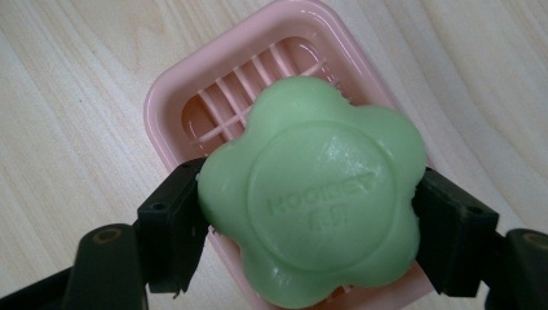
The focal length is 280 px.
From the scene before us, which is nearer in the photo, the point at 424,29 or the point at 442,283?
the point at 442,283

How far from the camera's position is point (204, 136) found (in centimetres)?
11.7

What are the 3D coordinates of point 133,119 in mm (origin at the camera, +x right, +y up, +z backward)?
(-70, 18, -140)

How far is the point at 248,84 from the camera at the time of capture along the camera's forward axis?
116mm

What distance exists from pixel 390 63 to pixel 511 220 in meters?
0.09

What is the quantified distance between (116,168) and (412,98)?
0.15m

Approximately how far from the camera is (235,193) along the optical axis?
70mm

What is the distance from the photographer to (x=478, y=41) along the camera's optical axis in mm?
129

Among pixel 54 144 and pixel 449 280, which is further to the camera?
pixel 54 144

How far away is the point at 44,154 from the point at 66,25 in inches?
2.64

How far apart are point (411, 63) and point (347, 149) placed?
0.09 m

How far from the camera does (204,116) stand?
11.8 cm

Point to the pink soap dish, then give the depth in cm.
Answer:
(168, 97), 10.6 cm

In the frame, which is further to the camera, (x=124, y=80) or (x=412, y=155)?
(x=124, y=80)

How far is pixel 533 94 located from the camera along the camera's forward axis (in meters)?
0.13

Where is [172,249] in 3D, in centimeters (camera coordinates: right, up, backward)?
(-2.4, -2.3, -6.6)

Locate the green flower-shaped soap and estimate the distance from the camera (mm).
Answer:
[313,194], 67 mm

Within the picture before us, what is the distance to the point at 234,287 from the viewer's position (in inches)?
5.44

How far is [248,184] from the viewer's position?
0.07 meters
